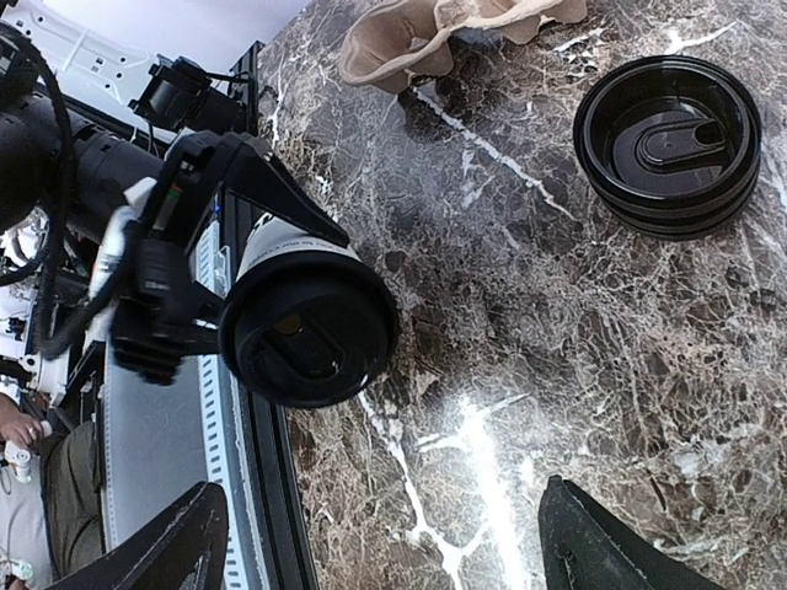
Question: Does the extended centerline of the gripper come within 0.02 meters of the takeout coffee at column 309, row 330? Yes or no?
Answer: no

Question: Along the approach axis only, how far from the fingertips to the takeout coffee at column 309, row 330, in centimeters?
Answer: about 9.5 centimeters

